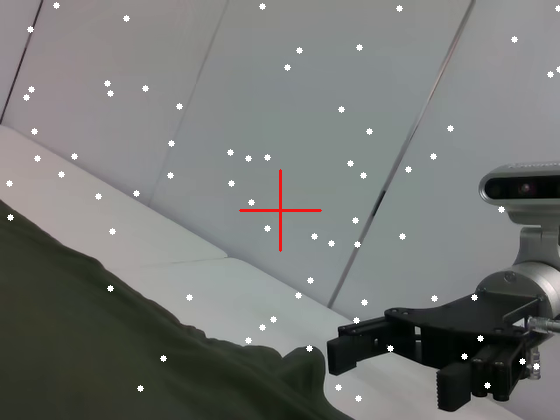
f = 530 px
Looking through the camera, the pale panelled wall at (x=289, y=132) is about 882 mm away.
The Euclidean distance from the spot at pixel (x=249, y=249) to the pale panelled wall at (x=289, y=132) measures 209 mm.
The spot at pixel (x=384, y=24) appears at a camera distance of 821 mm.
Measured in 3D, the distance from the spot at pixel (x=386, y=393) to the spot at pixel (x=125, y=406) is 335 mm.
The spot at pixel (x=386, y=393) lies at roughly 612 mm from the camera.
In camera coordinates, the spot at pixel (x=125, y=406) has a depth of 381 mm.
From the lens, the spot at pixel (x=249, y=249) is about 907 mm away.
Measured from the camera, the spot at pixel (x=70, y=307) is 484 mm away.
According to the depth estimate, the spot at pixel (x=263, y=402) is 442 mm from the camera.
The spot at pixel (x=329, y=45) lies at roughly 855 mm from the camera.
